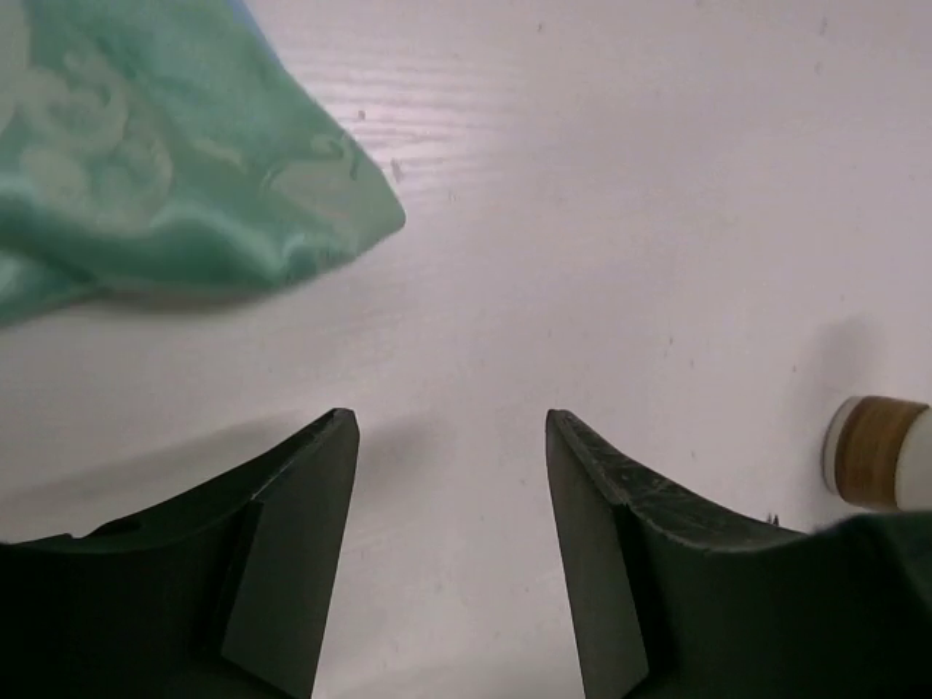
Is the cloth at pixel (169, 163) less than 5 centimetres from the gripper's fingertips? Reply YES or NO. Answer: NO
